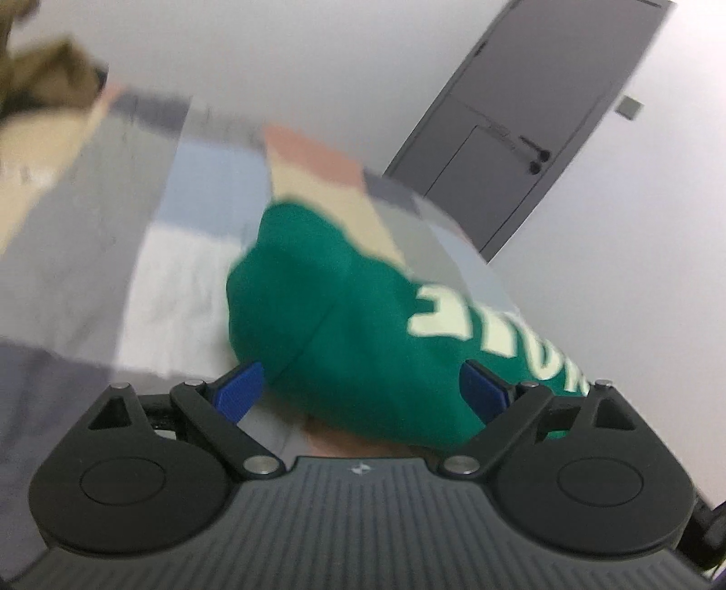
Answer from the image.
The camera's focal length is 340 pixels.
* **farther object (the spot at x=168, y=319 | the spot at x=316, y=59):** The spot at x=316, y=59.
* **the spot at x=172, y=112 vs the spot at x=511, y=88 nearer:** The spot at x=172, y=112.
* **sensor-to-spot at x=605, y=48 distance:** 90.8 cm.
